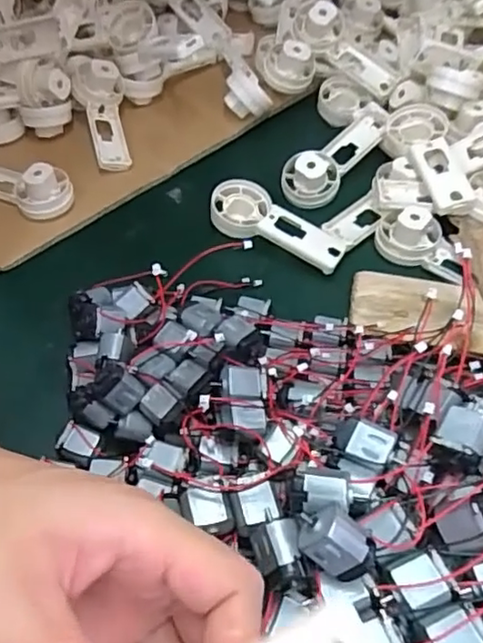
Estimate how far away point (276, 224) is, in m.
0.387
